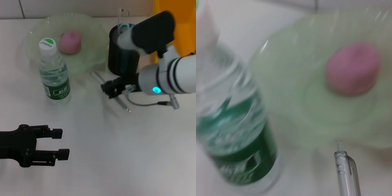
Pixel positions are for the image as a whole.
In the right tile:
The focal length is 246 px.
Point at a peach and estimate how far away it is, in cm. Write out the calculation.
Position in the image: (353, 68)
Opposite edges: (325, 69), (379, 69)
Size in pixels = 379 - 325 = 54 px
Real size ≈ 6.2 cm
Distance = focal length · real size / size in pixels = 246 · 6.2 / 54 = 28.2 cm
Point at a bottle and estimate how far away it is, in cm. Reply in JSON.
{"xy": [230, 123], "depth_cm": 16.9}
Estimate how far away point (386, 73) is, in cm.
30.4
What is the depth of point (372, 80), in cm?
28.9
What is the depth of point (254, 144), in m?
0.192
